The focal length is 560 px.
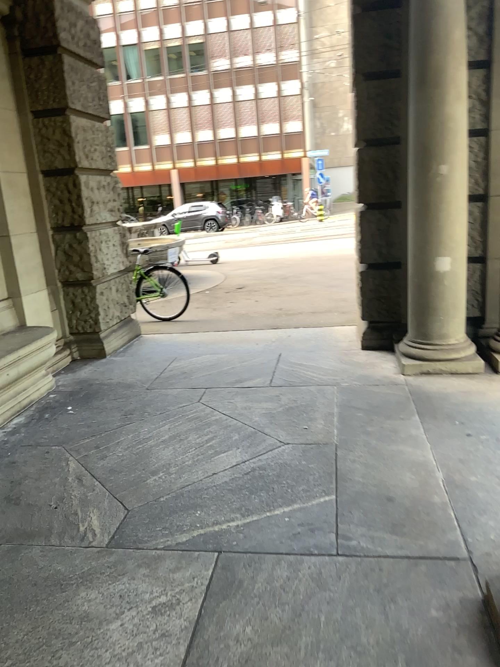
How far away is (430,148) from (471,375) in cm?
166

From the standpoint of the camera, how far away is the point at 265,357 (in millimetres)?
4914

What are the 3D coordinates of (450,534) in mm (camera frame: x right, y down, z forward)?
(827, 852, 2277)

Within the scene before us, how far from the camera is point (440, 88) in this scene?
3.84 meters

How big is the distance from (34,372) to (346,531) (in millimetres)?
2819

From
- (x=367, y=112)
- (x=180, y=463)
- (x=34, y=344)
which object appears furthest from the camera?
(x=367, y=112)

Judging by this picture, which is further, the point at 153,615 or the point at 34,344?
the point at 34,344

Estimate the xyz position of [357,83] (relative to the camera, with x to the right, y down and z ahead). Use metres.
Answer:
(0.87, -1.96, 4.49)

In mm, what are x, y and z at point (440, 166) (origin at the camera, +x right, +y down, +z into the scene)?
(1356, -1129, 3936)

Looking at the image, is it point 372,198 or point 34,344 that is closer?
point 34,344

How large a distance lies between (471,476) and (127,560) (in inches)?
64.8

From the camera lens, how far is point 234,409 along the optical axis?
12.4 ft

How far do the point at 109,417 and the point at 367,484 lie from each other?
6.24 feet

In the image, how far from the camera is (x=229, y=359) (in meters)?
4.91

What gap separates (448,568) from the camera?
6.83 feet

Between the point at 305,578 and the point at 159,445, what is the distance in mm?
1449

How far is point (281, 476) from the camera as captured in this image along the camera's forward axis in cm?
284

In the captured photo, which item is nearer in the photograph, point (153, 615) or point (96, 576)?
point (153, 615)

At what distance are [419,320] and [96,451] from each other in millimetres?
2543

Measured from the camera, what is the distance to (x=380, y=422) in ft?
11.1

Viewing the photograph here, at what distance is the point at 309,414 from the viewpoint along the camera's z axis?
11.8ft

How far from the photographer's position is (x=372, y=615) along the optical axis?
6.20ft

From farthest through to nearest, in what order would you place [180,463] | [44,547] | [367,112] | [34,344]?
[367,112]
[34,344]
[180,463]
[44,547]
